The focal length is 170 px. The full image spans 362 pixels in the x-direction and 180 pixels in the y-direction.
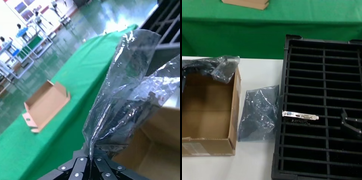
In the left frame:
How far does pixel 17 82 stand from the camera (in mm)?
6045

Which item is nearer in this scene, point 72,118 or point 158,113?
point 158,113

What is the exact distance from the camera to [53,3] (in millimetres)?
7075

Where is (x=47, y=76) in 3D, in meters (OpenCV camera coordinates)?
(-1.160, -0.356, 4.456)

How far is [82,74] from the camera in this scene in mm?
1035

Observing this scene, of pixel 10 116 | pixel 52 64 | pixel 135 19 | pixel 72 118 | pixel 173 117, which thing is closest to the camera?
pixel 173 117

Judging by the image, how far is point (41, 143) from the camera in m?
0.78

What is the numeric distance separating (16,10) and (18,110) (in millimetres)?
4853

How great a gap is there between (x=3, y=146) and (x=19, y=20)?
7.21 meters

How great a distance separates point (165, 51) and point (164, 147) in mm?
229

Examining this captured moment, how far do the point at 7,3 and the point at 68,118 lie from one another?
760.3 centimetres

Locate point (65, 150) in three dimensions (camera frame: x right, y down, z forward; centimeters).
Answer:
(-11.6, 28.7, 79.2)

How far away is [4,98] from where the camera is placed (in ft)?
18.29

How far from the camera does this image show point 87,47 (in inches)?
52.27

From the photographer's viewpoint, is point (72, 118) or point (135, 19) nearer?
point (72, 118)

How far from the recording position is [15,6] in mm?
6738

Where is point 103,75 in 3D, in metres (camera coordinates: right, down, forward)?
(0.073, -0.076, 0.910)

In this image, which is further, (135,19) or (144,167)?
(135,19)

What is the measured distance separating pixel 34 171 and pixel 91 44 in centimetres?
96.8

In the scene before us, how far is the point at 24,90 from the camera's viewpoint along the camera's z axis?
4.84 m

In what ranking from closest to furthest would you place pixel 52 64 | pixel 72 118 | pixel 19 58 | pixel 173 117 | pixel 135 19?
1. pixel 173 117
2. pixel 72 118
3. pixel 135 19
4. pixel 52 64
5. pixel 19 58

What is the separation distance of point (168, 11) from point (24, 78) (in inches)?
230.06

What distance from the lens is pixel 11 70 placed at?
6.25m
